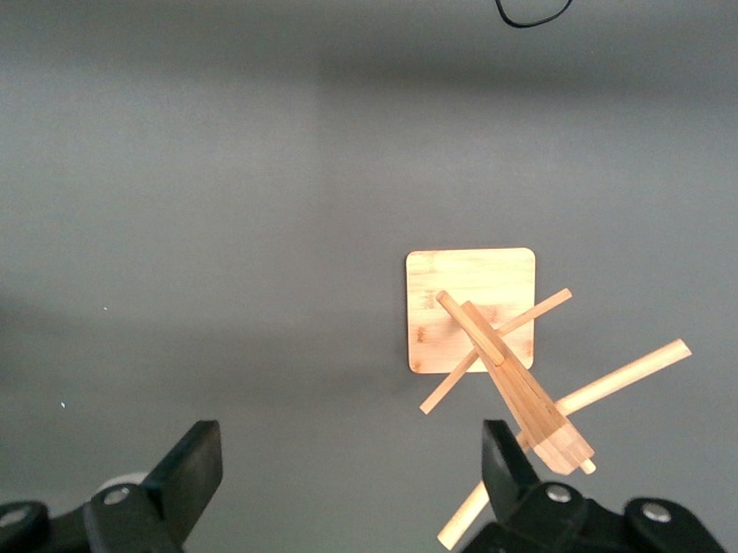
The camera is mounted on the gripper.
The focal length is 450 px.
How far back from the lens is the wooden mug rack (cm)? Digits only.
54
